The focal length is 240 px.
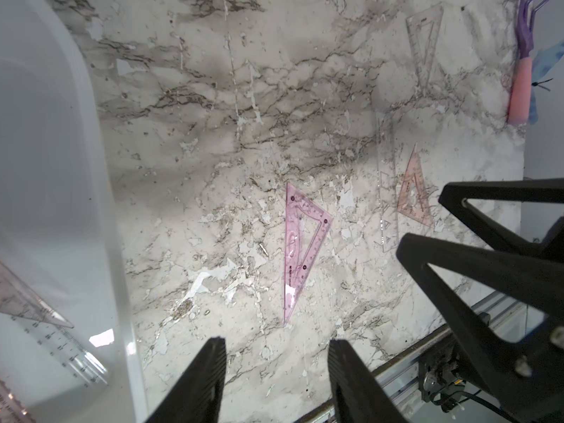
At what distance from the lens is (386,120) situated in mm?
284

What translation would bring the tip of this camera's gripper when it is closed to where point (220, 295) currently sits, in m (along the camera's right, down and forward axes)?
(-0.051, 0.016, 0.108)

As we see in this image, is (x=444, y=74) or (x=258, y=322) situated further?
(x=444, y=74)

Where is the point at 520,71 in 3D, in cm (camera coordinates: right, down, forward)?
(40.5, -22.5, 41.9)

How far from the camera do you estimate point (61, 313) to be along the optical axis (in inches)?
5.87

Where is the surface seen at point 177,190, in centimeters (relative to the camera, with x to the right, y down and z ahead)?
(-8.1, -1.5, 18.0)

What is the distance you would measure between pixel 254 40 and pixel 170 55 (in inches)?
2.78

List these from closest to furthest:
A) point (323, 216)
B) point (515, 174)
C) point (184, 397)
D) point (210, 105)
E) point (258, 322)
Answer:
point (184, 397) < point (210, 105) < point (258, 322) < point (323, 216) < point (515, 174)

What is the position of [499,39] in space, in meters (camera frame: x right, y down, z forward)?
(0.348, -0.259, 0.394)

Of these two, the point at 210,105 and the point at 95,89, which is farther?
the point at 210,105

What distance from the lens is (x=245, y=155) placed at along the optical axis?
0.669 ft

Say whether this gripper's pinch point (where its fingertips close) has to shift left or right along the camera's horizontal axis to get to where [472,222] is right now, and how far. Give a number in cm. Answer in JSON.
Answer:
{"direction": "right", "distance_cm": 12.3}

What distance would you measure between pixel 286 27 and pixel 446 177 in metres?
0.296

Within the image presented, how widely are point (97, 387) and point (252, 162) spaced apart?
0.638ft

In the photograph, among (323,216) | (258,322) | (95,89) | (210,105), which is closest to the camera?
(95,89)

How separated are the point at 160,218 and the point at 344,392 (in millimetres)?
157

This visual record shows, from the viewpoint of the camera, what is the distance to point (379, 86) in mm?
275

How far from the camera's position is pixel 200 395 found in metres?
0.066

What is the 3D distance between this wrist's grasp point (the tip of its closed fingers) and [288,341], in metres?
0.163

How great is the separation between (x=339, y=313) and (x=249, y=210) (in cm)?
15.7

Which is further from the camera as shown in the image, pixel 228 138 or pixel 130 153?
pixel 228 138

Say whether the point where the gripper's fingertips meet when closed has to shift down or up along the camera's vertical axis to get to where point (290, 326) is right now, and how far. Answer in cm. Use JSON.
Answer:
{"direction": "down", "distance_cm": 5.8}

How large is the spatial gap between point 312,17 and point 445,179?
277 mm

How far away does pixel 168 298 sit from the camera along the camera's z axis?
0.597ft

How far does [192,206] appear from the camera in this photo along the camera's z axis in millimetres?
186

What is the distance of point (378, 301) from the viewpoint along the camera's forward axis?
0.991ft

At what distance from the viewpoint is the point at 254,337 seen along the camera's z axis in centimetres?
22.1
